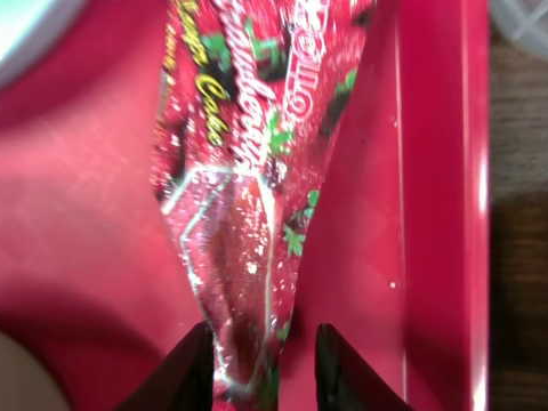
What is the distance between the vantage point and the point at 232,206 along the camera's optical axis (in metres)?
0.088

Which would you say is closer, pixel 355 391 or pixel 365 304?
pixel 355 391

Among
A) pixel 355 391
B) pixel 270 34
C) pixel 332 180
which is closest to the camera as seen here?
pixel 355 391

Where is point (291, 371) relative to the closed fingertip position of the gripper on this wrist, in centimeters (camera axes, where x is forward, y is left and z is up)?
(1.6, -0.8, -1.5)

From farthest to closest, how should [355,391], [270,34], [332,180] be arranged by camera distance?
[332,180], [270,34], [355,391]

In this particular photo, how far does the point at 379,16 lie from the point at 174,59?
56mm

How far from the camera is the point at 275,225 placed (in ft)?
0.290

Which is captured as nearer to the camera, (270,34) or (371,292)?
(270,34)

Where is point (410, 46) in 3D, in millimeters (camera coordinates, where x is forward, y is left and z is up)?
(95, -35, 41)

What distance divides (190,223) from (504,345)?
91 mm

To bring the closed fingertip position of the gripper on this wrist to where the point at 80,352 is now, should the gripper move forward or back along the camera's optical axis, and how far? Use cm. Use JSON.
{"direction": "forward", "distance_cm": 2.7}

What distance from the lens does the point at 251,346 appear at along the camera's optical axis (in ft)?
0.293

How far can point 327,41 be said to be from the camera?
8.5cm

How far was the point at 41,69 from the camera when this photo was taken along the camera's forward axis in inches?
4.51

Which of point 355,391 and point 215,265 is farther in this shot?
point 215,265

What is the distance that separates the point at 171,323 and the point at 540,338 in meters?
0.106

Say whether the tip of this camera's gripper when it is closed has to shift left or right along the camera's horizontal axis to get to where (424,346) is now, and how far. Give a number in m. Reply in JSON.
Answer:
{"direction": "right", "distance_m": 0.043}

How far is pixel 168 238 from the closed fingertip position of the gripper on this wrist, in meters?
0.043

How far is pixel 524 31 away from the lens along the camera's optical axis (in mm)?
93

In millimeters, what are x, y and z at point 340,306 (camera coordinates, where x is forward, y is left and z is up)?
(108, -19, -29)

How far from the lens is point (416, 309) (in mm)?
101

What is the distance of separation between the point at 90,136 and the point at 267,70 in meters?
0.064

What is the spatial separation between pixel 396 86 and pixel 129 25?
0.080 m

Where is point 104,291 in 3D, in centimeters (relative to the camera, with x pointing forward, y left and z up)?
(11.9, 5.5, -2.8)

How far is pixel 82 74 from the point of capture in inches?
4.44

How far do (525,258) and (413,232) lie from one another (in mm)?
30

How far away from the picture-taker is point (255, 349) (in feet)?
0.293
